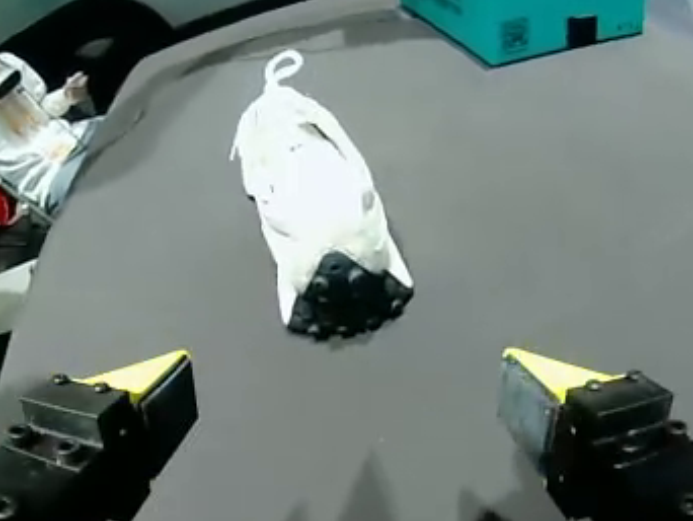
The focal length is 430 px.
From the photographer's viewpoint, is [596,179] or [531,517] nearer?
[531,517]

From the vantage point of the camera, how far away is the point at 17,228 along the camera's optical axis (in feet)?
4.646

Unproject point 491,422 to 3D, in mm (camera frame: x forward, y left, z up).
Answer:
(225, -82, -95)

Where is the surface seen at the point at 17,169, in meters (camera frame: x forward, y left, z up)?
(1.108, 1.108, 0.265)

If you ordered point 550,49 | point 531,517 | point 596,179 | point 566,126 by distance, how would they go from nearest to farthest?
point 531,517
point 596,179
point 566,126
point 550,49

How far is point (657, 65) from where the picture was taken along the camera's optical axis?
1.369 feet

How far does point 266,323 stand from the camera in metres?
0.310

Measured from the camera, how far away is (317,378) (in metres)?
0.271

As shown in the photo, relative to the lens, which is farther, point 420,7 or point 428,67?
point 420,7

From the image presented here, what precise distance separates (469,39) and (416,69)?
0.089 metres

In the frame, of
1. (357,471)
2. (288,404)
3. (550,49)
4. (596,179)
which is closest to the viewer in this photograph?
(357,471)

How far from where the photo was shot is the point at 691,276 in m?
0.240

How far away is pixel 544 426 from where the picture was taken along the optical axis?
8.7 cm

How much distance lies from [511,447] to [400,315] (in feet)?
0.385

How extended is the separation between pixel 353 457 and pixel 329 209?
0.466 feet

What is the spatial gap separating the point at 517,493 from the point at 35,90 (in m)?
1.761

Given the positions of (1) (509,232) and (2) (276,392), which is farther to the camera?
(1) (509,232)

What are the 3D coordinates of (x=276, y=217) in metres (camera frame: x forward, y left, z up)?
(0.236, 0.039, 0.023)

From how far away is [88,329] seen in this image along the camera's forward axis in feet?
1.119

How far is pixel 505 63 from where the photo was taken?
0.487 m

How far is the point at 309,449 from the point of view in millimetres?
240

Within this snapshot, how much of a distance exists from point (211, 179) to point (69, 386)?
403 millimetres

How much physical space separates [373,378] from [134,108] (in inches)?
26.80
